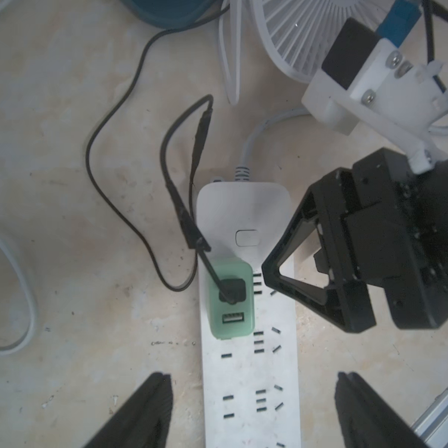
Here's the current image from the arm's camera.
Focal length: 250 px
The forward offset of the white fan at x=299, y=25 from the gripper's fingertips along the tool axis is 141 millimeters.
Relative to the gripper, the white fan at x=299, y=25 is on the right.
Judging by the wrist camera, the tool tip reaches alignment with the white fan at x=299, y=25 by moving up.
